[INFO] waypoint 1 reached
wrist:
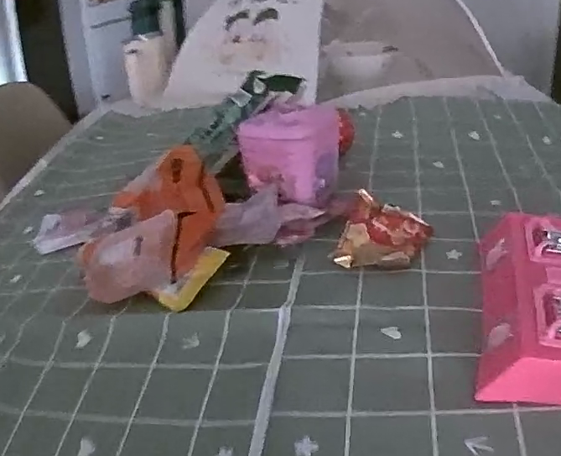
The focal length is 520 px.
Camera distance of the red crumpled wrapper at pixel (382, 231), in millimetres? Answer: About 417 mm
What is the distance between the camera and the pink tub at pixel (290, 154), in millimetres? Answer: About 454 mm
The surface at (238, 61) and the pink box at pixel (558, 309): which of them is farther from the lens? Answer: The surface at (238, 61)
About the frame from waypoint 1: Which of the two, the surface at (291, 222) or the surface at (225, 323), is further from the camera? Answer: The surface at (291, 222)
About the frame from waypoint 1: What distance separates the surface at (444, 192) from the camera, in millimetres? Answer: About 504 mm
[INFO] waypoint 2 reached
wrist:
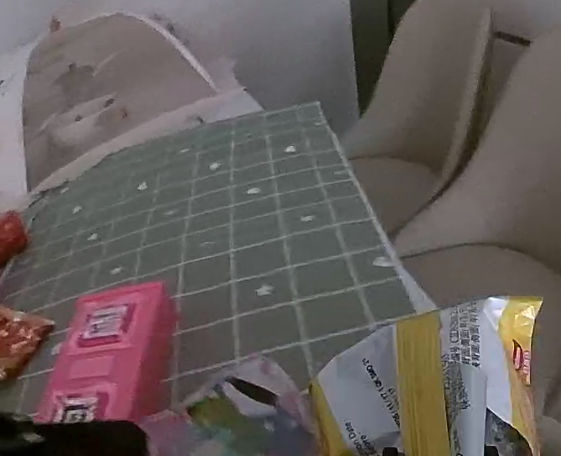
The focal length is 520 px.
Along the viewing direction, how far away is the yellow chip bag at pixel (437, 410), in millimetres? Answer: About 107 mm
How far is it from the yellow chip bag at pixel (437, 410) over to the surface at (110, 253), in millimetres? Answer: About 481 mm
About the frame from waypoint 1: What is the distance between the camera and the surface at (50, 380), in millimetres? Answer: About 355 mm
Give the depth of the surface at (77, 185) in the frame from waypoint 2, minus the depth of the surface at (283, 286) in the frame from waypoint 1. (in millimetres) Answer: 340 mm
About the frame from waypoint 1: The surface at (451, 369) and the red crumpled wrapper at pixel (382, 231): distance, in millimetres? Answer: About 147 mm
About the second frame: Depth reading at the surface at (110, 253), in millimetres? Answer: About 535 mm
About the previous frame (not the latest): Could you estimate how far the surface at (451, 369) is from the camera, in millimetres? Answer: About 300 mm
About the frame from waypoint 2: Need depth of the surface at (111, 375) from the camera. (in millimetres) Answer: About 320 mm
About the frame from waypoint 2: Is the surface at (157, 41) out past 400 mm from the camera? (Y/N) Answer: Y
